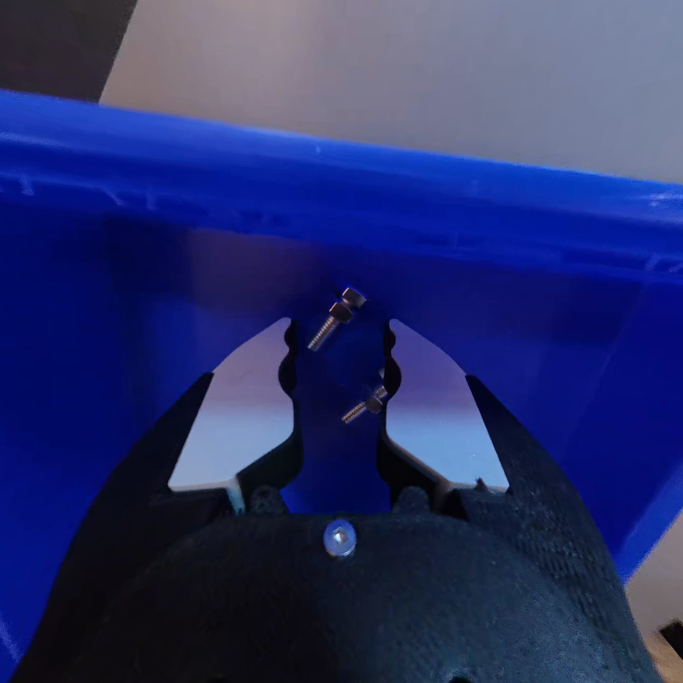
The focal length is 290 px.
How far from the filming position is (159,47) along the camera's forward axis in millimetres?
107

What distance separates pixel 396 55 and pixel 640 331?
0.564 ft

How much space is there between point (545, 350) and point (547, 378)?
0.02 m

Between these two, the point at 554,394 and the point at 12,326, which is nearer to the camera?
the point at 12,326

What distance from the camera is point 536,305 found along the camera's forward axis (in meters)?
0.15

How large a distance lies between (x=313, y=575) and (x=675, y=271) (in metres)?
0.12

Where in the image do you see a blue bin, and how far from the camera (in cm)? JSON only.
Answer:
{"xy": [333, 177], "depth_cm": 4.3}

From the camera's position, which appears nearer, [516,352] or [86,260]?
[86,260]

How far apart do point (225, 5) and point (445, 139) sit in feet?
0.31

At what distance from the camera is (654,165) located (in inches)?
4.94

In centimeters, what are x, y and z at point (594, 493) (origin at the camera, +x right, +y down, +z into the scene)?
(14.6, 8.8, 16.6)

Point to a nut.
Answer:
[375, 405]

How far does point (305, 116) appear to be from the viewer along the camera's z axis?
0.12 metres

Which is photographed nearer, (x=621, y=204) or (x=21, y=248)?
(x=621, y=204)

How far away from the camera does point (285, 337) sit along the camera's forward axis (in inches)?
4.48

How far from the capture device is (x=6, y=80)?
0.11 m

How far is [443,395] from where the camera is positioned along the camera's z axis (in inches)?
3.36

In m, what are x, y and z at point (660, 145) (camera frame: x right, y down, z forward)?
(0.137, -0.084, 0.123)

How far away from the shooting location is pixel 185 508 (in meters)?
0.06
